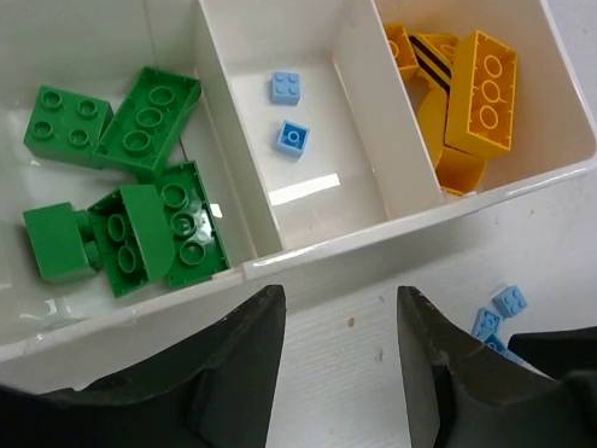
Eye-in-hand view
To line the green brick at x=66, y=123 up horizontally with the small light blue lego at x=286, y=83 in the image, which way should it slide, right or left?
=> Right
Would it be false to say the green brick at x=66, y=123 is to the right of the small light blue lego at x=286, y=83 from the camera's view?
=> Yes
